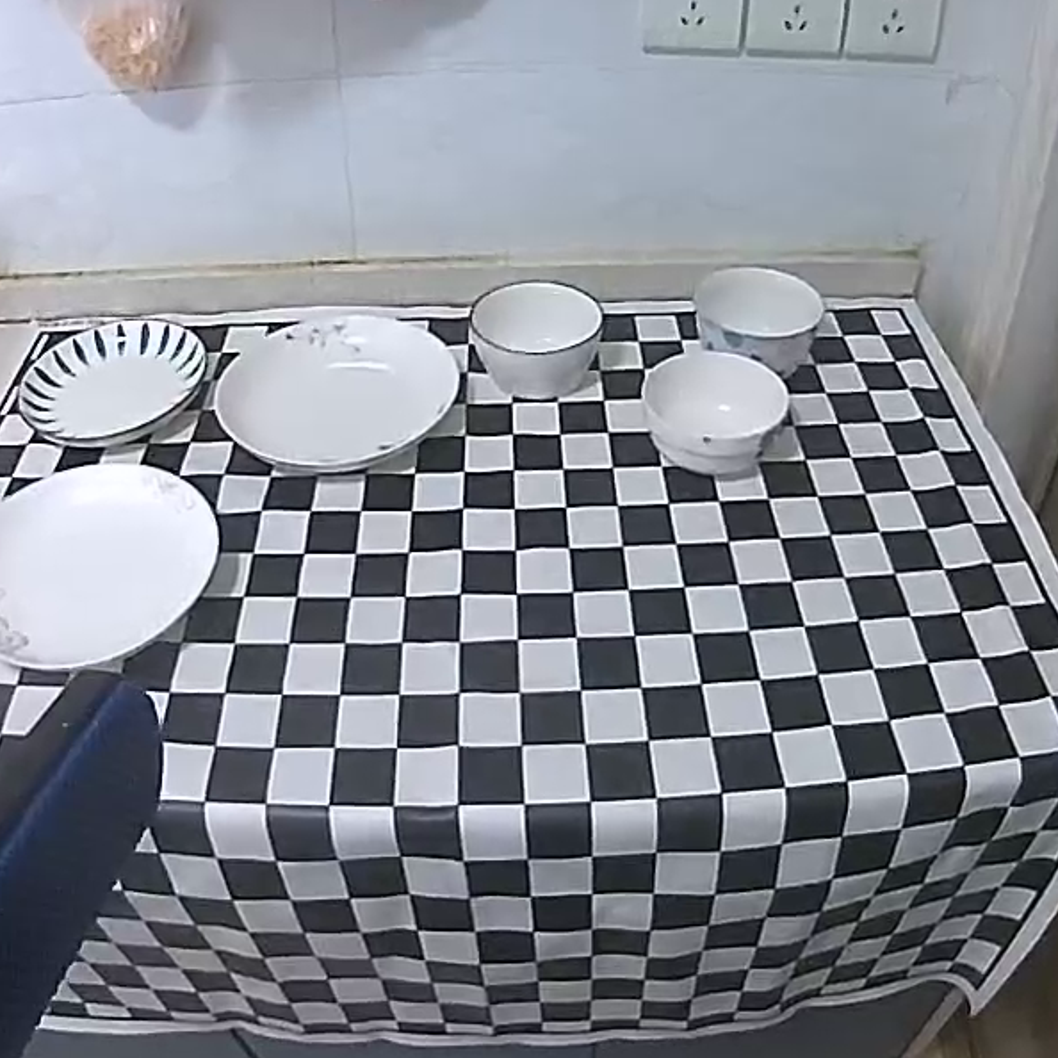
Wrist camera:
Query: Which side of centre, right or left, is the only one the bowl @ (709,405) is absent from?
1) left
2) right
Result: 1
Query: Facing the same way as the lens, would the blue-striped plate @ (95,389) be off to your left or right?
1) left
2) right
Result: 1
